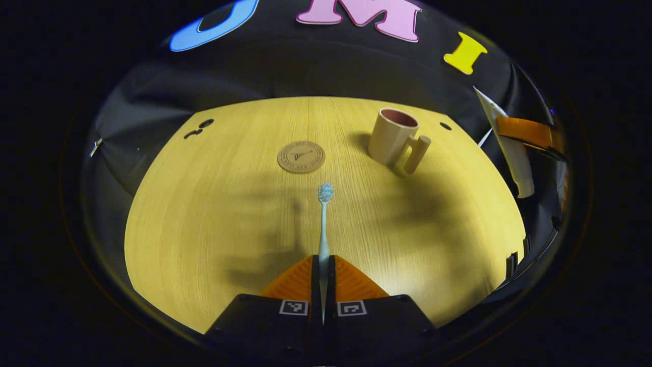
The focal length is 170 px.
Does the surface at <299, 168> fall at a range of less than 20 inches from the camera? Yes.
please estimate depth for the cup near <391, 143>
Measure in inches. 10.2 inches.
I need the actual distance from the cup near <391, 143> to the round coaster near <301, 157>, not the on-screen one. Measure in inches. 6.6 inches.
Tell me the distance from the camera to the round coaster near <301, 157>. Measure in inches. 11.8 inches.
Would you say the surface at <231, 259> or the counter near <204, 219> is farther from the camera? The counter near <204, 219>.
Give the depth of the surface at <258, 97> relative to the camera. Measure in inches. 17.5 inches.
